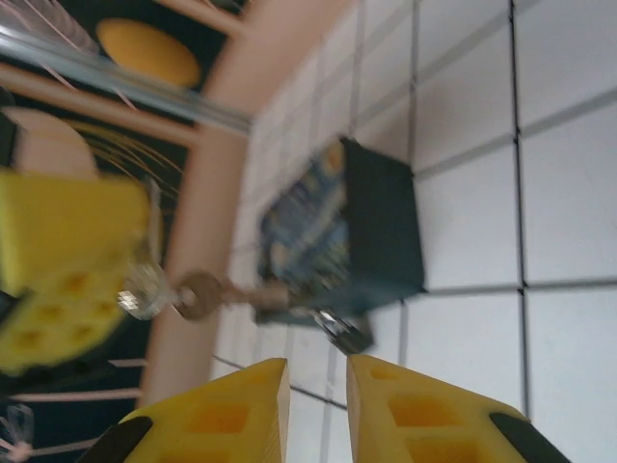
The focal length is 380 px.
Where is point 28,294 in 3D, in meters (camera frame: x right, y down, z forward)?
(-0.070, 0.015, 0.094)

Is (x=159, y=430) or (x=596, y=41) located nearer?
(x=159, y=430)

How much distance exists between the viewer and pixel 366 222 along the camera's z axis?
0.278 m

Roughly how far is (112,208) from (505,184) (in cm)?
23.4

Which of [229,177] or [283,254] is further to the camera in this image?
[229,177]

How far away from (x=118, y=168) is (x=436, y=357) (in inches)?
28.02

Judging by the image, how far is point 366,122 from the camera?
418mm

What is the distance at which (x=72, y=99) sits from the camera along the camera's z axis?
2.442 feet

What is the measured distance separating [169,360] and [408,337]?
58.9 centimetres

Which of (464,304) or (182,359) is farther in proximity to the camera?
(182,359)

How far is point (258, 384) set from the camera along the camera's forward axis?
0.246 ft

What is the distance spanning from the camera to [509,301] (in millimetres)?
228

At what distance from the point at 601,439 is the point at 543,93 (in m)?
0.195

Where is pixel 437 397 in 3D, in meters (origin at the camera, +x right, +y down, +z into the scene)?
(0.024, 0.030, 0.069)

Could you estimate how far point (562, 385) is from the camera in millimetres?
193

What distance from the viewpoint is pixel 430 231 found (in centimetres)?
29.9

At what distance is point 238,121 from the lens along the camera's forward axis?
88.2cm

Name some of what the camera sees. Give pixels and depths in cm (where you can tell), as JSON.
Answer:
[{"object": "brassy key", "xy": [207, 294]}, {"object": "blue swirl-painted box", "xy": [337, 232], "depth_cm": 27.6}]
